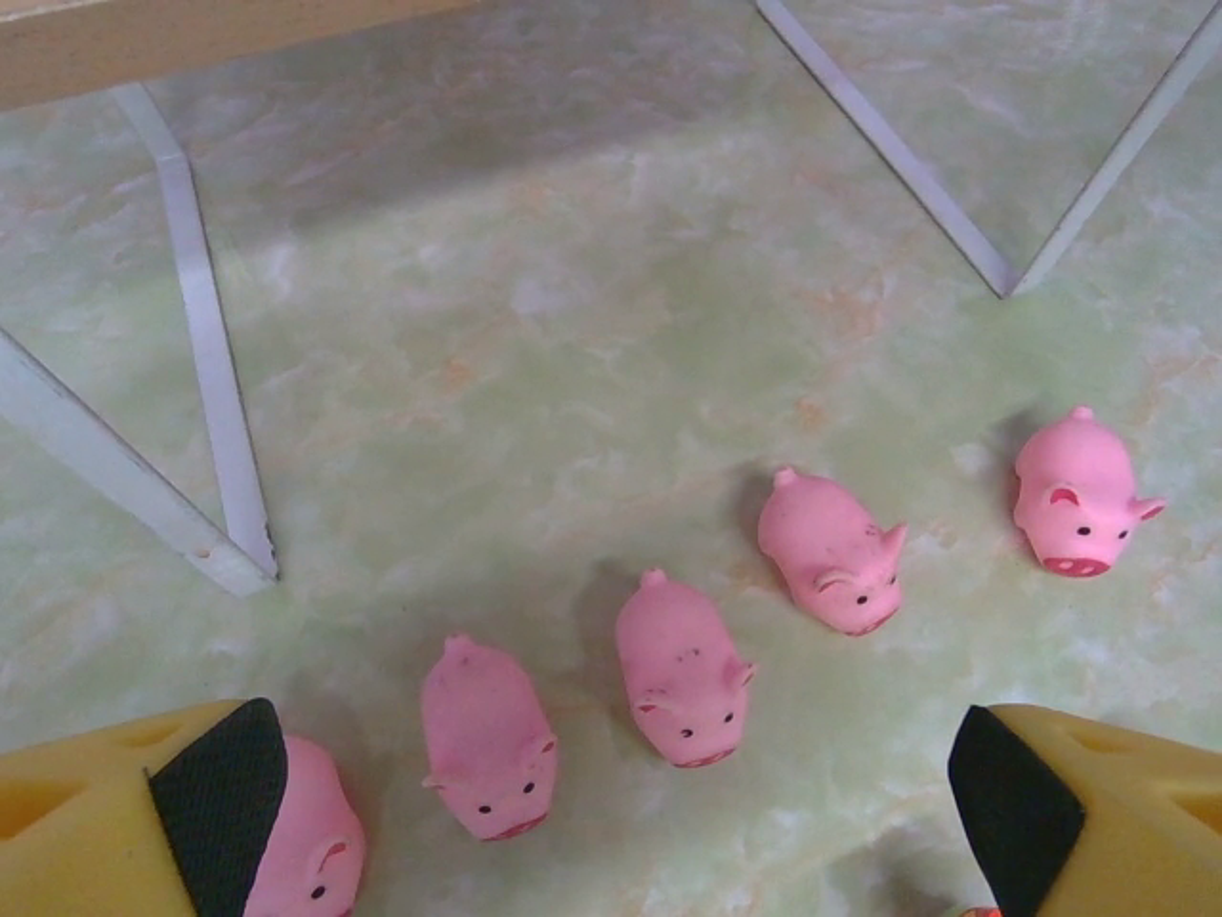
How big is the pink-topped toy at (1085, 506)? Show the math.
Actual span ≈ 4.2 cm
Opposite edges: (1033, 434), (1120, 555)
Apparent span = √((1120 - 1033)² + (555 - 434)²) = 149 px
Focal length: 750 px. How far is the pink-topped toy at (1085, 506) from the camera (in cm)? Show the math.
Depth = focal length × actual span / apparent span = 750 × 4.2 / 149 = 21.1 cm
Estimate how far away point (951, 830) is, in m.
0.20
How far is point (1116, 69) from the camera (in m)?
0.35
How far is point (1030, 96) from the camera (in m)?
0.34
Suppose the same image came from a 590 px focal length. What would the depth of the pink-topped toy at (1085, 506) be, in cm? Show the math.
Depth = focal length × actual span / apparent span = 590 × 4.2 / 149 = 16.6 cm
